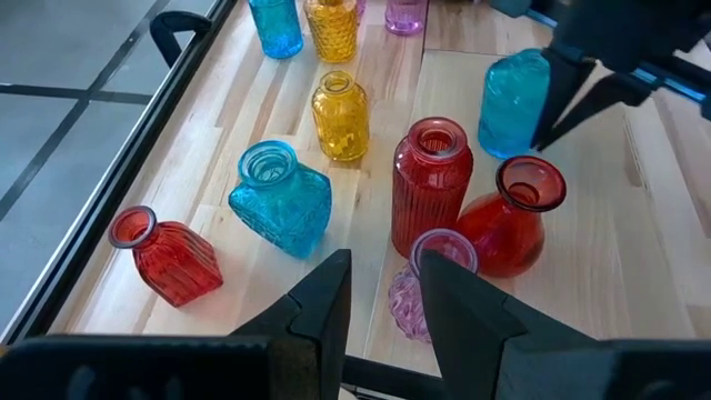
Q: Does a 1 inch opening suffice to grasp the yellow vase at (x=339, y=100) across its width?
A: No.
Q: Measure the yellow vase at (x=339, y=100) for me, longest side.
A: 3.9 inches.
Q: Range to the yellow vase at (x=339, y=100)?
A: 14.4 inches.
